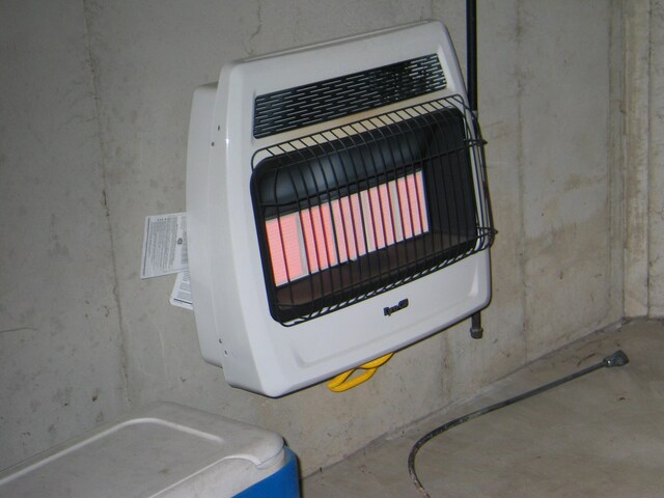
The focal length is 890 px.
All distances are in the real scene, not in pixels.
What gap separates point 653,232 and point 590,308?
1.05ft

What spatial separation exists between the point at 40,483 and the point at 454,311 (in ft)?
3.03

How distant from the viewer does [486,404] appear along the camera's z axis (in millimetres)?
2482

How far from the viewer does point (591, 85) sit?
107 inches

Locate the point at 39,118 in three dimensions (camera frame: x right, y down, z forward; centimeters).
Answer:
(-50, -22, 153)

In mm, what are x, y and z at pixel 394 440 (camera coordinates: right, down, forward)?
(162, 495, 2314)

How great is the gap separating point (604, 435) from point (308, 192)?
1114mm

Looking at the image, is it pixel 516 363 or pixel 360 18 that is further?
pixel 516 363

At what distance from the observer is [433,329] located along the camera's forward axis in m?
1.88

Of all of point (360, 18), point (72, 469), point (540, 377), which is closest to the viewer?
point (72, 469)

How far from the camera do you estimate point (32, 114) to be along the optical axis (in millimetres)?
1521

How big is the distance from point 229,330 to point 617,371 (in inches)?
55.4

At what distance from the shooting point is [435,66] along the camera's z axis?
182 centimetres

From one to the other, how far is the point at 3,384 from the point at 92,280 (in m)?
0.24

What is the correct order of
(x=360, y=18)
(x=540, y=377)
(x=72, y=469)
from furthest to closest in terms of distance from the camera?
1. (x=540, y=377)
2. (x=360, y=18)
3. (x=72, y=469)

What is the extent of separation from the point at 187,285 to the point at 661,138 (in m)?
1.74

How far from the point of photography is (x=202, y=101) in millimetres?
1638

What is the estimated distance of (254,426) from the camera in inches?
58.7

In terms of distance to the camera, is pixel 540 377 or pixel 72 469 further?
pixel 540 377

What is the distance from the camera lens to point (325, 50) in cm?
162

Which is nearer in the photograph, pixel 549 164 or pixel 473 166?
pixel 473 166

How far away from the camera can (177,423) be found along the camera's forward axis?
1527mm

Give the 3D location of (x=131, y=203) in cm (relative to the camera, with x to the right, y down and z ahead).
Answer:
(-38, -9, 170)
